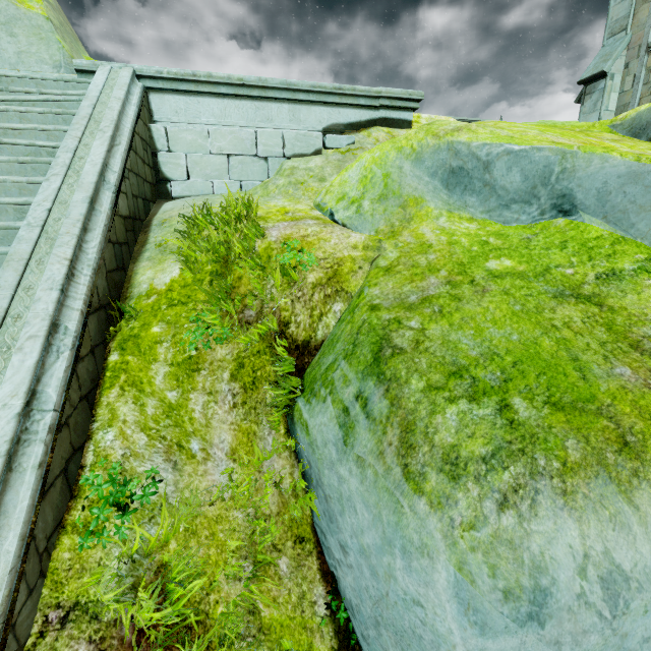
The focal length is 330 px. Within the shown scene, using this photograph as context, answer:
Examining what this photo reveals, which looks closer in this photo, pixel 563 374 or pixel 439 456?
pixel 439 456

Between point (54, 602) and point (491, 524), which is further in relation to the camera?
point (54, 602)

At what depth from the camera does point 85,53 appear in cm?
1322

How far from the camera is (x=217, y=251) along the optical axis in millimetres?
3438

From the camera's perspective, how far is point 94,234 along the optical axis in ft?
10.8

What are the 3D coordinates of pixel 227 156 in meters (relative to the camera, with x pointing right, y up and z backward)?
(-1.75, 3.02, -5.80)

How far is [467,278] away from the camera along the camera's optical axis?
3146 mm

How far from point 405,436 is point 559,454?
874mm

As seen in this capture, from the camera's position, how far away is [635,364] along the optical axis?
2.21 metres

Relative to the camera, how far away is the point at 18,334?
7.95ft

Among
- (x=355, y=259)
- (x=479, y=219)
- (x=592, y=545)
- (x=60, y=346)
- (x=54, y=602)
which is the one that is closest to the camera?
(x=592, y=545)

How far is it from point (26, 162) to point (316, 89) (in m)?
4.76

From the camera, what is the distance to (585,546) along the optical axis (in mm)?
1685

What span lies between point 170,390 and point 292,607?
2080mm

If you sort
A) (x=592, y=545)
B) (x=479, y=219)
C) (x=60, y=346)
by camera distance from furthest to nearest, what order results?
(x=479, y=219) > (x=60, y=346) > (x=592, y=545)

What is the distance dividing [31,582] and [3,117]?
5.54 m

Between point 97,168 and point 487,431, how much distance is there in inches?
181

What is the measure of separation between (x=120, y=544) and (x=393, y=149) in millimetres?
5184

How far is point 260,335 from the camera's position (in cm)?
338

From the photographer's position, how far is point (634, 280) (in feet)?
9.32

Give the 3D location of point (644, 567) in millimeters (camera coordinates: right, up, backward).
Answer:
(1621, -1228, -1654)

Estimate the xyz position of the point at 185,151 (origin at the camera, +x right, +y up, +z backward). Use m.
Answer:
(-2.45, 3.05, -5.70)
